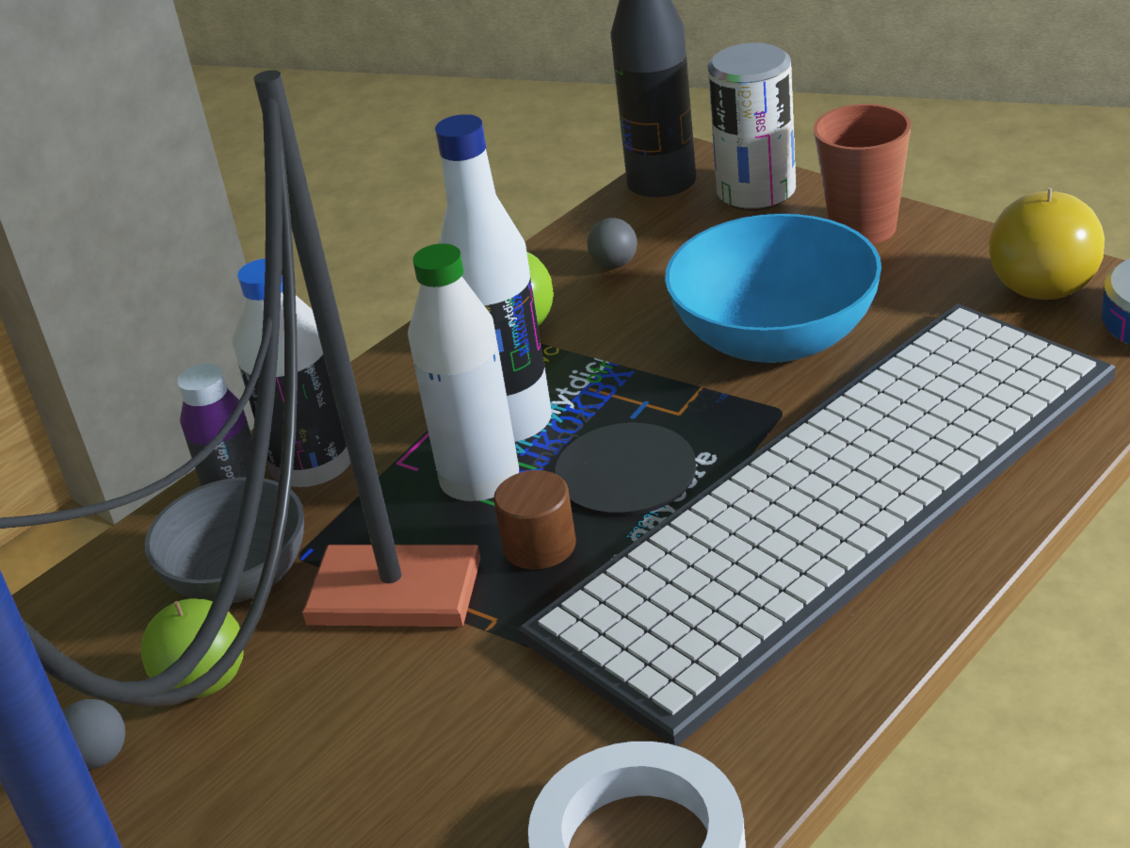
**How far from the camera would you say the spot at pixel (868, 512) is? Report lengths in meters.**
1.028

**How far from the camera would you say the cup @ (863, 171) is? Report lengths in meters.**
1.255

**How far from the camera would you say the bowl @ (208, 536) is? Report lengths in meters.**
1.093

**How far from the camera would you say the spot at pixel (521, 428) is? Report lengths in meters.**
1.151

